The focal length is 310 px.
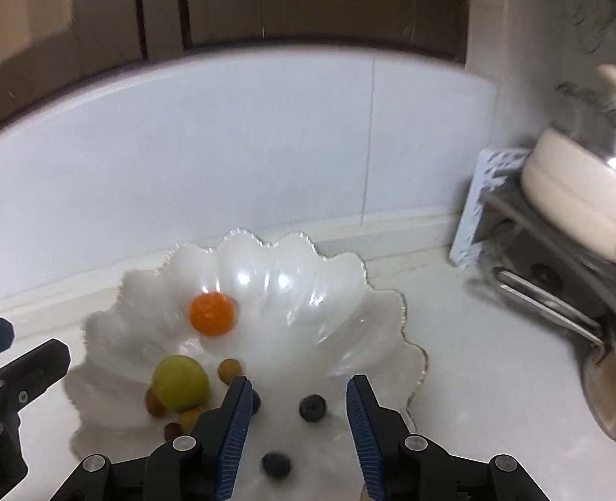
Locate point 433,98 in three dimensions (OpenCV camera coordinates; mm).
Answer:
(141, -177, 307)

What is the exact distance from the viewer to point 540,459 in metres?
0.18

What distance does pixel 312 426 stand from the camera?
8.66 inches

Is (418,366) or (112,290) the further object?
(112,290)

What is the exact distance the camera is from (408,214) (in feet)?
1.30

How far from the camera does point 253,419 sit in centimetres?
22.7

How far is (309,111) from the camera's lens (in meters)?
0.28

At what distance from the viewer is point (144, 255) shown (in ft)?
1.04

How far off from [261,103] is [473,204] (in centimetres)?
24.9

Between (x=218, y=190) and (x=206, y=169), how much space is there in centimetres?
2.6

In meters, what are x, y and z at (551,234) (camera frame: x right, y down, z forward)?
(0.236, -0.026, 0.237)

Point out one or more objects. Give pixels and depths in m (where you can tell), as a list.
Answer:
- orange fruit [214, 314]: 0.283 m
- bowl [376, 306]: 0.262 m
- cream pot [584, 194]

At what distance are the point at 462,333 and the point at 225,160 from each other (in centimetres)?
30.6

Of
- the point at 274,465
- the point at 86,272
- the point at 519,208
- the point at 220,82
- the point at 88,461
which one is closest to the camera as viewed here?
the point at 88,461

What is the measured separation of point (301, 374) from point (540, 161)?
324mm

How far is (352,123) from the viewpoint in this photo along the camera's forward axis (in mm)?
305

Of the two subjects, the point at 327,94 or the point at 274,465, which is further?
the point at 327,94

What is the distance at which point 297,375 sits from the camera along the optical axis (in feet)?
0.85
